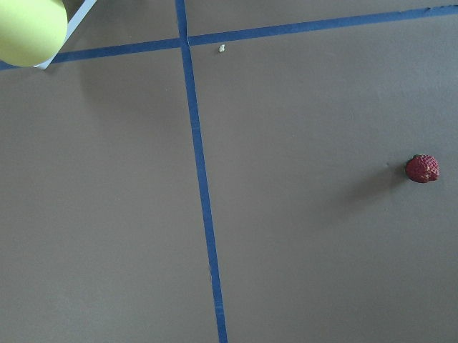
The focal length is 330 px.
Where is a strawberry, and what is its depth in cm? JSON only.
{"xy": [422, 168], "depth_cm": 34.2}
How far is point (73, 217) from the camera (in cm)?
37.3
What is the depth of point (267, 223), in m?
0.375
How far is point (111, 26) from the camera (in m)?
0.354
